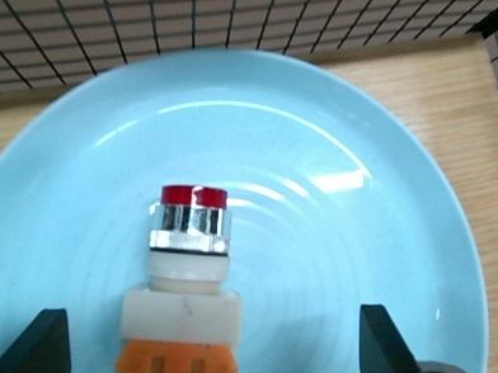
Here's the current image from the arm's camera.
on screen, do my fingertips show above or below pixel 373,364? above
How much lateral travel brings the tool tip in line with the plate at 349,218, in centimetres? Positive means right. 5.4
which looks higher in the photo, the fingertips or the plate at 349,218 the plate at 349,218
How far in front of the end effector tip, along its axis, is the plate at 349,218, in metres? 0.048
